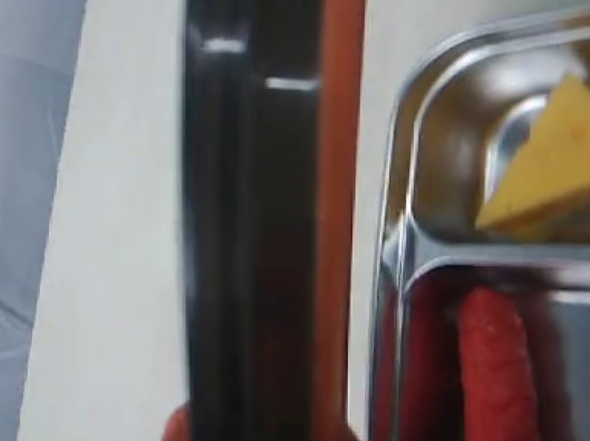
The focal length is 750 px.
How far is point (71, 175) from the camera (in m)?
0.58
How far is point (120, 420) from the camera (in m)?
0.51
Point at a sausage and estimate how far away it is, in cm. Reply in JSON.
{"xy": [495, 368], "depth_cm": 30.3}
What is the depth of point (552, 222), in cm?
30.8
